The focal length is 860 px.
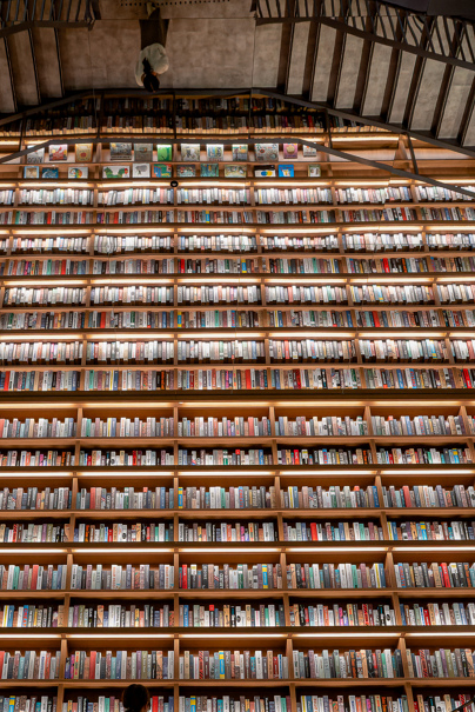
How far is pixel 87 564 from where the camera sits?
5.11m

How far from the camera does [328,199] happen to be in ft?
23.1

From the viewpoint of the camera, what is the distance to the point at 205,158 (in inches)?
288

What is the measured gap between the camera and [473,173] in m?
7.46

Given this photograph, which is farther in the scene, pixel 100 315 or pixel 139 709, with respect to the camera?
pixel 100 315

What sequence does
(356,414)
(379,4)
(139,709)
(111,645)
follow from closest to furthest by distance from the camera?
1. (139,709)
2. (111,645)
3. (356,414)
4. (379,4)

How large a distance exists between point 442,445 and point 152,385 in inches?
77.5

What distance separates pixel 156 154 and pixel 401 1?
7.09ft

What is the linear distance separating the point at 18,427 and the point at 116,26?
345 centimetres

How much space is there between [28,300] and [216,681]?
125 inches

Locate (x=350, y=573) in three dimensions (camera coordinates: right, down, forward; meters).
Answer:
(0.68, 1.30, 5.08)

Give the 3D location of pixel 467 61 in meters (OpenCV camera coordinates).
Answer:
(1.68, -2.14, 6.71)

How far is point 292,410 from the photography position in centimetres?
582

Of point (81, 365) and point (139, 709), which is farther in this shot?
point (81, 365)

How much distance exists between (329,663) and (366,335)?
237cm

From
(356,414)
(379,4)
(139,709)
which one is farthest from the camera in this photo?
(379,4)

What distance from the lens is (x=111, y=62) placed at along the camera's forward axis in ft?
24.3

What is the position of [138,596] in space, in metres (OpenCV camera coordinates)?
(-0.58, 1.40, 4.88)

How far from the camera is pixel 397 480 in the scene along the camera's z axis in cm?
555

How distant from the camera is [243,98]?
7680 millimetres

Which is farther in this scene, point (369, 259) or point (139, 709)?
point (369, 259)

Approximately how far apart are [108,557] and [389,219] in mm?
3455

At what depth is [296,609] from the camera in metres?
4.93
